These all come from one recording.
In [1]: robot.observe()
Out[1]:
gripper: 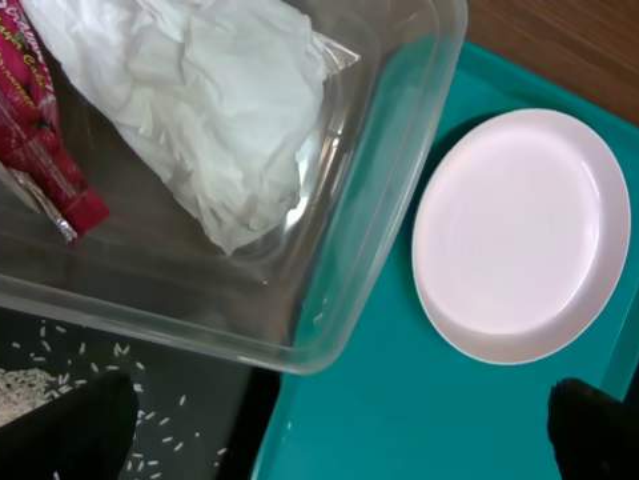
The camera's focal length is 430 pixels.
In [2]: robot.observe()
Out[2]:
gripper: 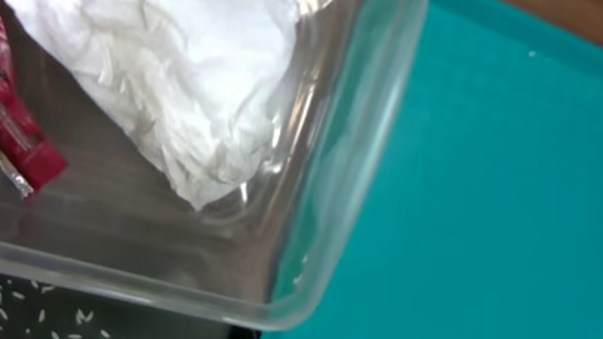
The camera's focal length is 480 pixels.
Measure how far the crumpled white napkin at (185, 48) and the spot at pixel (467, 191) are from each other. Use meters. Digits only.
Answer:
0.204
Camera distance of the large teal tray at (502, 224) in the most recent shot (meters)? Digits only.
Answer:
0.333
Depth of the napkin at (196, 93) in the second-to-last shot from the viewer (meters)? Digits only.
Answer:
0.221
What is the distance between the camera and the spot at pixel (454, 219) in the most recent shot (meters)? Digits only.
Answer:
0.325
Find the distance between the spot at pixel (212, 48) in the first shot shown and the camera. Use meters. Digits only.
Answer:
0.219
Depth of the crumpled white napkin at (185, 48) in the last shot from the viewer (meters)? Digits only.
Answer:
0.242
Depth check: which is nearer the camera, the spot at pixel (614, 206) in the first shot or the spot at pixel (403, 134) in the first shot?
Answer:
spot at pixel (403, 134) in the first shot
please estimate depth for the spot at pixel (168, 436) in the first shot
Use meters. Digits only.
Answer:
0.289
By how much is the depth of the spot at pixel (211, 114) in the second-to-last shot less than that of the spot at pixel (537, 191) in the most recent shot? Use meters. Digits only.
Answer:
0.111
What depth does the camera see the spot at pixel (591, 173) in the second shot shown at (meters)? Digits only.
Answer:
0.345
